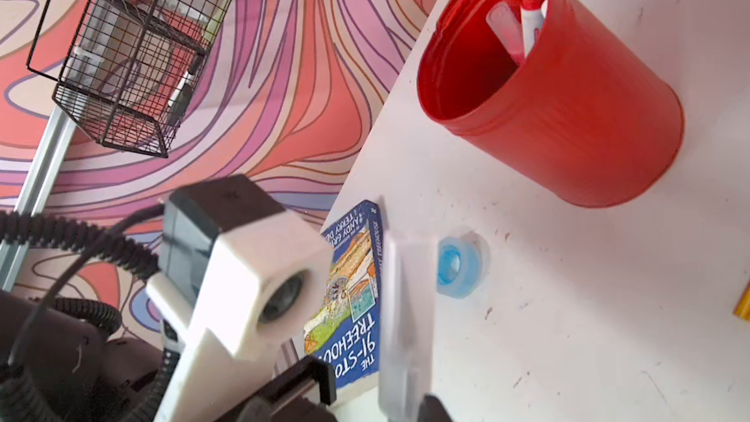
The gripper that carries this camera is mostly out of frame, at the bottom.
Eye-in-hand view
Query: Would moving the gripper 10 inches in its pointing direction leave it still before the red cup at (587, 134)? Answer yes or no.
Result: No
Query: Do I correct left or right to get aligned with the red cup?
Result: The red cup? right.
